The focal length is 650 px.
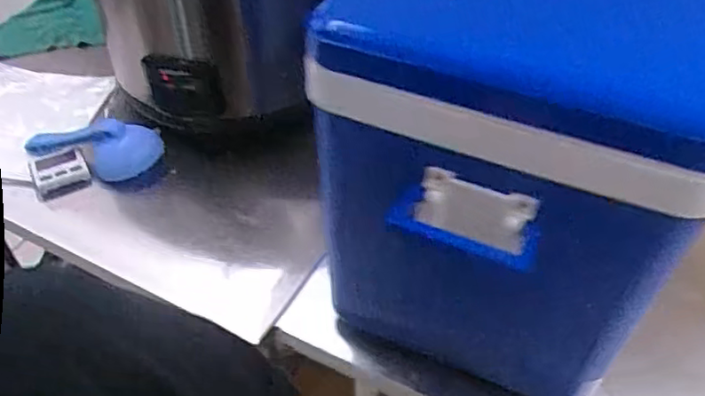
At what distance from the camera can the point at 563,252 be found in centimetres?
50.2

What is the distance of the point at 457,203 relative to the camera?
0.487 m

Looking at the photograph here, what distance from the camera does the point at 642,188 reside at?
0.424m

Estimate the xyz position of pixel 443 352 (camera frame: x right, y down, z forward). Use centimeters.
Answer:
(9.6, 16.3, 68.4)

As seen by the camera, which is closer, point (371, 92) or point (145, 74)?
point (371, 92)

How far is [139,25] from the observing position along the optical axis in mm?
875

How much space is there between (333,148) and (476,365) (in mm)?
284

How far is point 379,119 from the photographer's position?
1.595ft

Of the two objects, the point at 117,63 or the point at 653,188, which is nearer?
the point at 653,188

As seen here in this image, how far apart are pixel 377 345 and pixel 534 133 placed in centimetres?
37.5

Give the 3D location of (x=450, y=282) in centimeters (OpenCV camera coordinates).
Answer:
(9.2, 8.0, 60.7)

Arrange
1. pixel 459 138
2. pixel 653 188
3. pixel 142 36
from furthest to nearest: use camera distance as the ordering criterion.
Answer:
pixel 142 36, pixel 459 138, pixel 653 188

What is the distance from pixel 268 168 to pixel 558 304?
1.875 feet

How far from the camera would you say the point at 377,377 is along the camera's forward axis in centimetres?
72.0

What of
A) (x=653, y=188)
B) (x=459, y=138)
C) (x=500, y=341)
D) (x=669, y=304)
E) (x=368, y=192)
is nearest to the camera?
(x=653, y=188)

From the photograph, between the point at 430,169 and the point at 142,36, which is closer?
the point at 430,169

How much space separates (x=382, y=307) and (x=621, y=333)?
240 millimetres

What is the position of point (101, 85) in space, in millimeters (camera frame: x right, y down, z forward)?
(-414, -185, 1065)

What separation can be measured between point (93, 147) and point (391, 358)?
1.690ft

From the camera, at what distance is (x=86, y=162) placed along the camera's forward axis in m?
0.915

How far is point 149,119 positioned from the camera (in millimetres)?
1010

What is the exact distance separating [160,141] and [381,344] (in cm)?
44.3

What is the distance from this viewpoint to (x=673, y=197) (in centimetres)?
41.9
